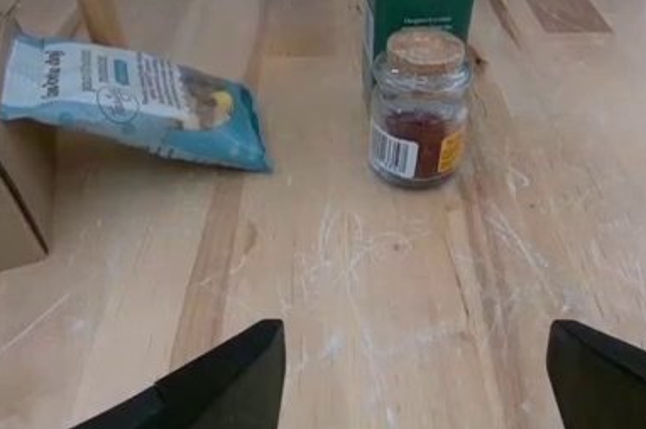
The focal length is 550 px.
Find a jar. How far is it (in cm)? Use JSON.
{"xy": [420, 68], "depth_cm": 20.7}
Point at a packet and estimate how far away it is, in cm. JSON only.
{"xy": [115, 93], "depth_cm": 21.6}
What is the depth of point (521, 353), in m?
0.188
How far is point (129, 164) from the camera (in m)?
0.256
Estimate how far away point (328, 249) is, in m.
0.220
